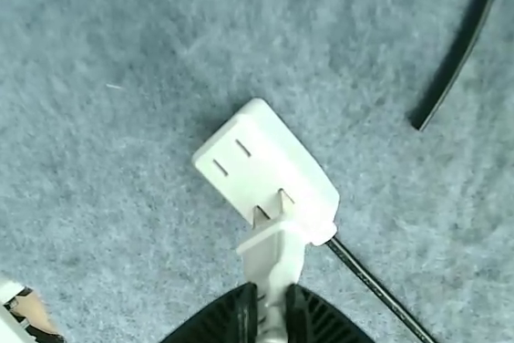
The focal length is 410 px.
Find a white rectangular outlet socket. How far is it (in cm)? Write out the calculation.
Pixel: (252, 159)
Endpoints: (222, 126), (327, 239)
Apparent size = √((327 - 222)² + (239 - 126)²) = 154 px
Real size ≈ 5.4 cm
Depth = focal length × real size / apparent size = 410 × 5.4 / 154 = 14.4 cm
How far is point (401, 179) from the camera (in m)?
0.148
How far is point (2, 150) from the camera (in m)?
0.178
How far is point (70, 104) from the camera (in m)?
0.161
